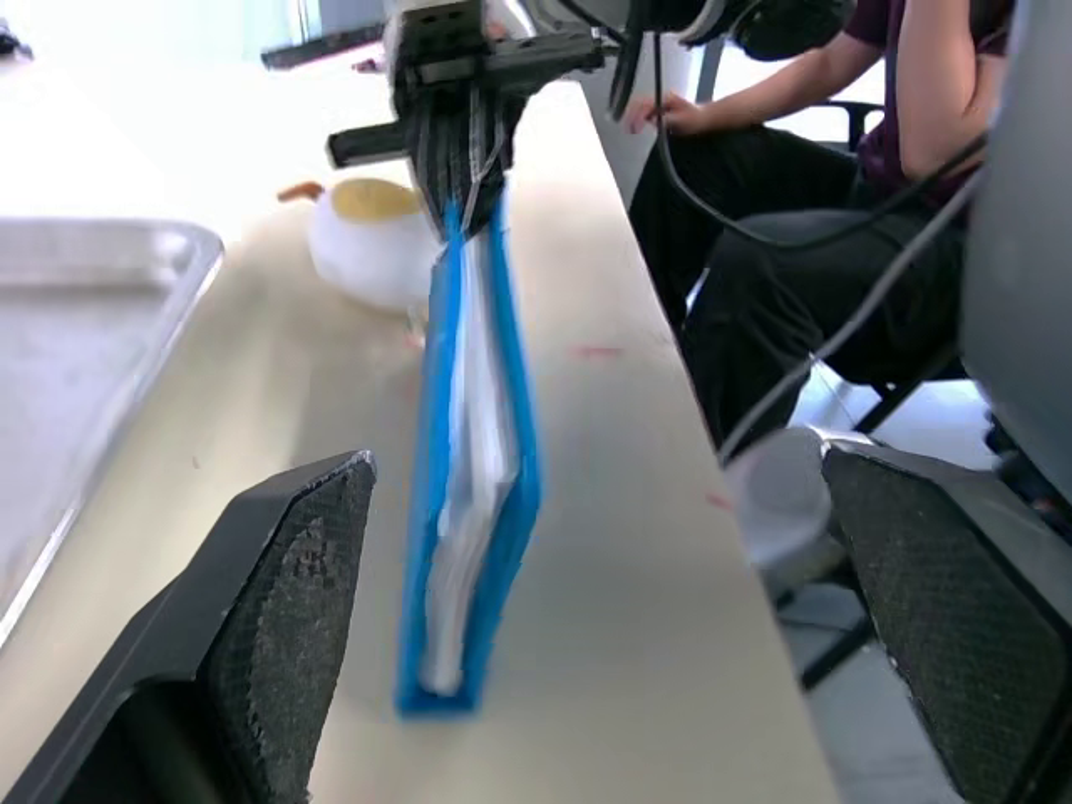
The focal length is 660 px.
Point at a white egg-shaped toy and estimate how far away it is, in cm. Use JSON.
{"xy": [372, 243], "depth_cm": 29.1}
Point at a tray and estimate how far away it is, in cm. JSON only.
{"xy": [148, 268], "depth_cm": 32.7}
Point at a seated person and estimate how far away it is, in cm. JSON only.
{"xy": [799, 87], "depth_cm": 94.0}
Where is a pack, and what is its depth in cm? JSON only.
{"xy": [471, 456], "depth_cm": 13.7}
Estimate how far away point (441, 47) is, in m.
0.238
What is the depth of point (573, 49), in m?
0.241
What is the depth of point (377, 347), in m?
0.293
